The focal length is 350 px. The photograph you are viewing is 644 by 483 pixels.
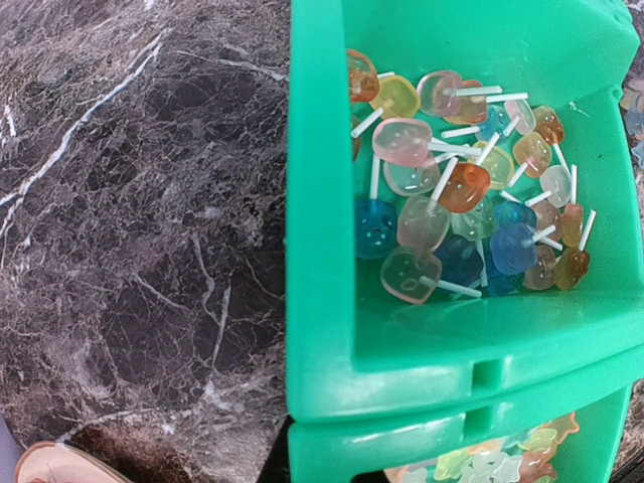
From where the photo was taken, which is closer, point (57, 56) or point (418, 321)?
point (418, 321)

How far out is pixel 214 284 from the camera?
0.580 feet

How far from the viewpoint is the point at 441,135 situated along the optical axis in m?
0.138

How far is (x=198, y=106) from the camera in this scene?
0.180 meters

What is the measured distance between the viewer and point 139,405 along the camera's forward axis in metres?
0.179

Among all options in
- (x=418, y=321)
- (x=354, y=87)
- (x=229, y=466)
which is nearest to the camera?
(x=418, y=321)

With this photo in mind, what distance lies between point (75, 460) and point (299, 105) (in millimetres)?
255

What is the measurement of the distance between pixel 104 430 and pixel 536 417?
0.243 m

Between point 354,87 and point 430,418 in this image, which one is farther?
point 354,87

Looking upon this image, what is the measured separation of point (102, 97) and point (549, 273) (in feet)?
0.918

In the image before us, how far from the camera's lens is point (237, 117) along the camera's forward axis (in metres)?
0.178

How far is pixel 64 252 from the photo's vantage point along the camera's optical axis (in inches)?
7.27

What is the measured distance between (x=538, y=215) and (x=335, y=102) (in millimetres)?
129

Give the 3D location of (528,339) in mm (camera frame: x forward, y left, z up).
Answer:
(60, -45, -20)

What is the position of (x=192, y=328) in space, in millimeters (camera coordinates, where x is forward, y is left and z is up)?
(177, 66, -47)

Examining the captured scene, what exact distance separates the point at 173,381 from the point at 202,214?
9.7cm

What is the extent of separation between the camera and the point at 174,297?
178 mm

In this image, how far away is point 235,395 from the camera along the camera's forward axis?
0.175 m

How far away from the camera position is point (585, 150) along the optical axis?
0.135m

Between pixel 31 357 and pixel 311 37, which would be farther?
pixel 31 357

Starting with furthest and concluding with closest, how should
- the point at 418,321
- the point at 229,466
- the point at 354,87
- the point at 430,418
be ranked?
the point at 229,466 > the point at 354,87 > the point at 418,321 > the point at 430,418

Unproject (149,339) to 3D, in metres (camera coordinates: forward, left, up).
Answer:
(0.179, 0.095, -0.056)

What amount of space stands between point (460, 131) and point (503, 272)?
6.3 cm
